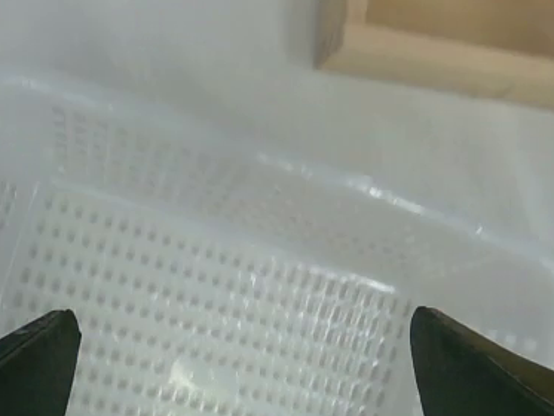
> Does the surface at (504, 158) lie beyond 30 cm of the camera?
Yes
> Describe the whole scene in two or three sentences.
A white plastic basket with rows of small holes in its base sits on a pale surface, and no objects can be seen in the visible part of it. Beyond it, at the top right, is part of a light wooden object with a raised edge, like a box or tray. The dark tips of my gripper show at the lower left and lower right.
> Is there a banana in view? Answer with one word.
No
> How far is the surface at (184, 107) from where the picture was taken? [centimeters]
37.8 cm
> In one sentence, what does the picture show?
It shows a white plastic basket with many small holes, seen from above between two dark gripper fingers, with part of a light wooden object near the top right.
